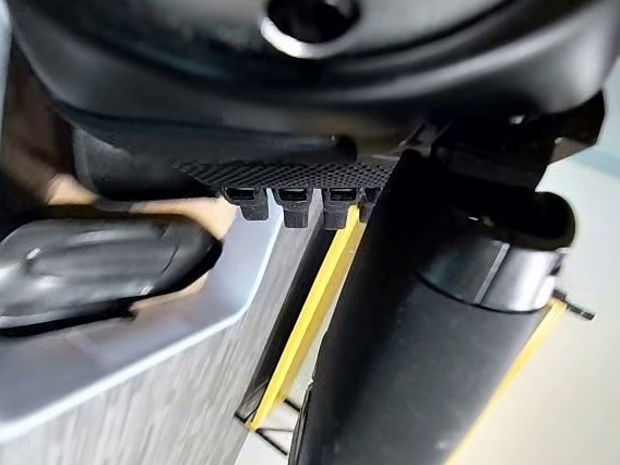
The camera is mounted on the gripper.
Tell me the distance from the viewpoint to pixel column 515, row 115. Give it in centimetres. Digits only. 5.2
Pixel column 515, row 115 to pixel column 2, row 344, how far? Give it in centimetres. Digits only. 46.7
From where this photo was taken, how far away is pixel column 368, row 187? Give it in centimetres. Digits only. 11.6
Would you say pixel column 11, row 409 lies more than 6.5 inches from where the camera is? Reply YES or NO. YES
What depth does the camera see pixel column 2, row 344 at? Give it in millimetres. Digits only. 342
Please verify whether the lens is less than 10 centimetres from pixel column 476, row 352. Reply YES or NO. YES
